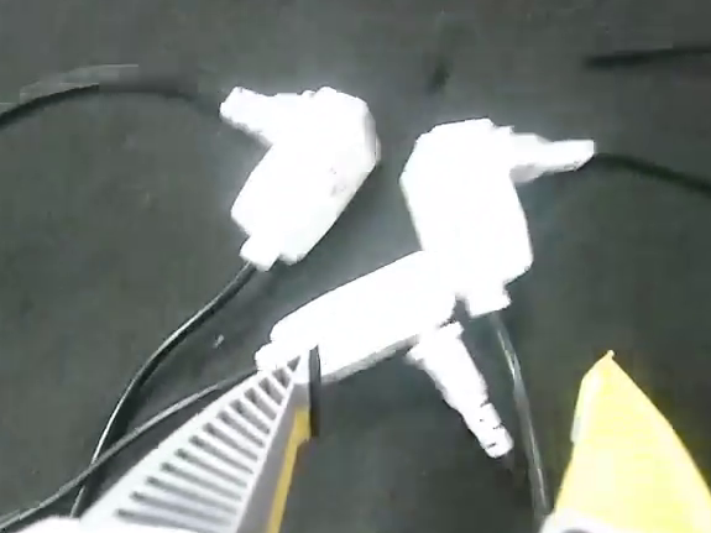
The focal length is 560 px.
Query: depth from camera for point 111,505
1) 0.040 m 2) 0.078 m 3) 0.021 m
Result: 2)
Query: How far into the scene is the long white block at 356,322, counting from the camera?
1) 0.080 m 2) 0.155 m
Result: 2)
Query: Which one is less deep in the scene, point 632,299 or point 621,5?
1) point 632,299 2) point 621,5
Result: 1)
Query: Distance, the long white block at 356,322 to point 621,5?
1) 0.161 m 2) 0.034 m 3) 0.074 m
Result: 1)
